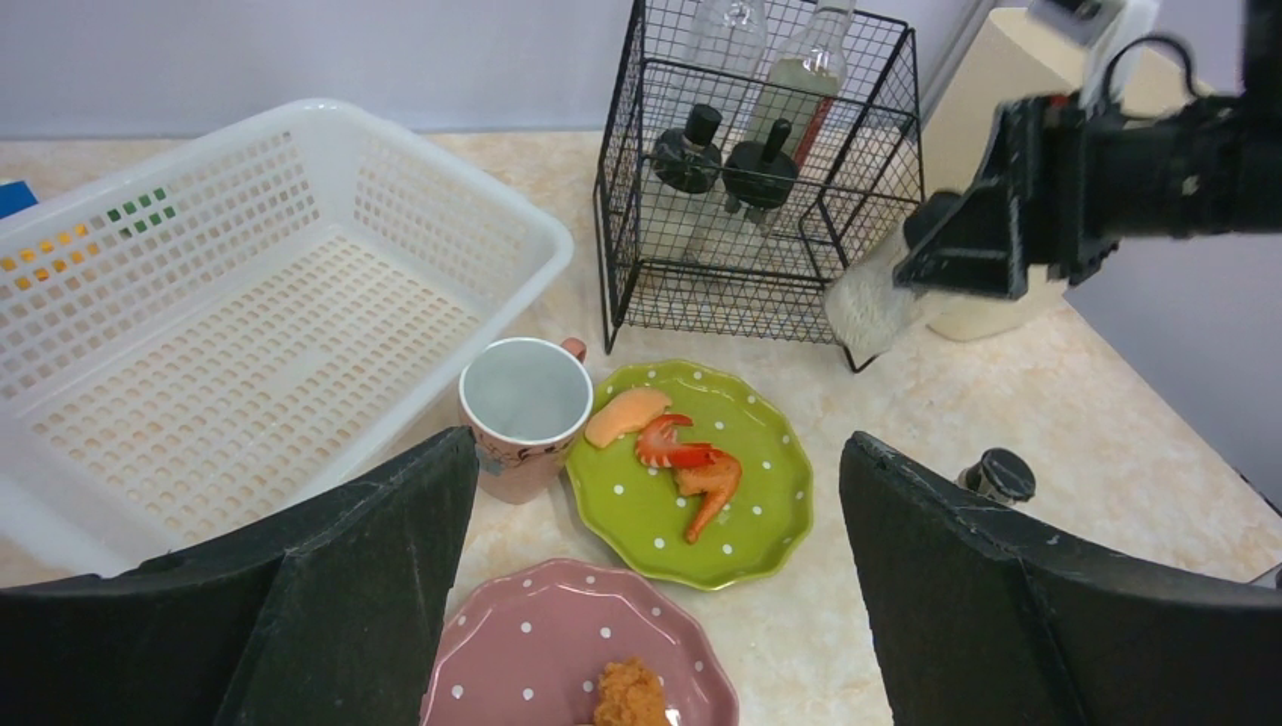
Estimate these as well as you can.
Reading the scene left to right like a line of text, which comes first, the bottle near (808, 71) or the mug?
the mug
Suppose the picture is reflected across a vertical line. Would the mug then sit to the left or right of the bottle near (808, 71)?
right
